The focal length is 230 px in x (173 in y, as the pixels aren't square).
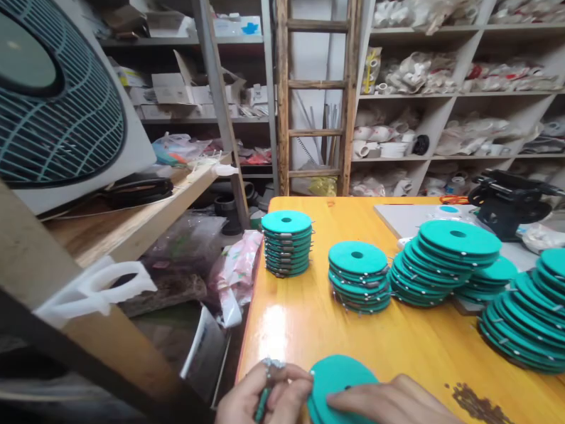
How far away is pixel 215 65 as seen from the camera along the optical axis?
37.9 centimetres

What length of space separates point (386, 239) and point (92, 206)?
51.6 cm

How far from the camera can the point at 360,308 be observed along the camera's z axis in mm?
322

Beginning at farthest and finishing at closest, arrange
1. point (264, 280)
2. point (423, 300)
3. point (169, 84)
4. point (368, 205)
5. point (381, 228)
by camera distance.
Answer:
point (169, 84), point (368, 205), point (381, 228), point (264, 280), point (423, 300)

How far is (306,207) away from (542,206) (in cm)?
47.1

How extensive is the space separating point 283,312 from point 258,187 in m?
1.23

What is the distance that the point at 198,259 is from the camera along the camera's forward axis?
0.54 metres

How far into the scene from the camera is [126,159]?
31.2cm

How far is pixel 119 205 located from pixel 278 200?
0.48 meters

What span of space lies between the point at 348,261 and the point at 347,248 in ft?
0.11

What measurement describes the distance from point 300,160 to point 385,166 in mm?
627

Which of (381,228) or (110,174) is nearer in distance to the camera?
(110,174)

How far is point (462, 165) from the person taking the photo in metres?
1.68

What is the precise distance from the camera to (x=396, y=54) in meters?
1.26

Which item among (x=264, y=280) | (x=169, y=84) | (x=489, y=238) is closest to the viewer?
(x=489, y=238)

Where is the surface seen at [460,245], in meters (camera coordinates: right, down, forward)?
(0.196, 0.048, 0.251)

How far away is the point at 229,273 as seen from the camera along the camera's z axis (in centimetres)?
43.2

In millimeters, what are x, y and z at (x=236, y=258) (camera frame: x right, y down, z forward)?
(-93, 127, 471)

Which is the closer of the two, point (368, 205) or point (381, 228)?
point (381, 228)

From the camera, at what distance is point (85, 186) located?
0.24 meters

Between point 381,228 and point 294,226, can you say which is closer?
point 294,226

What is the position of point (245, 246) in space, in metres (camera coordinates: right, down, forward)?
(-0.081, 0.100, 0.503)

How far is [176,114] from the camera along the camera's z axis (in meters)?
1.13
